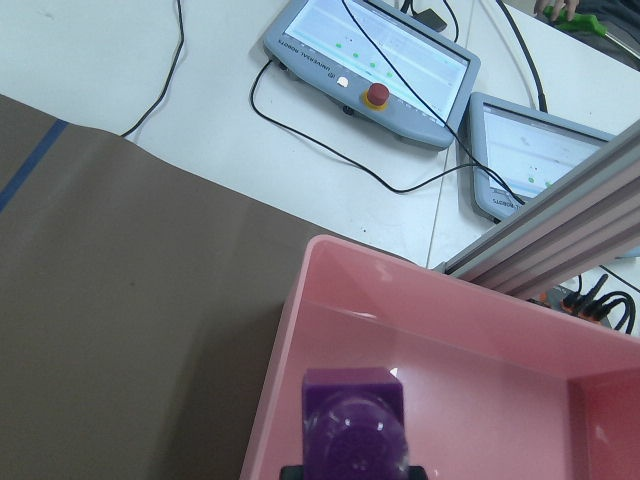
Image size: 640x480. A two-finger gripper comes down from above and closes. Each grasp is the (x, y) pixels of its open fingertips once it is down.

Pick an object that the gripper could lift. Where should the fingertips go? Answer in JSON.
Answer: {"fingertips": [[360, 89], [391, 107]]}

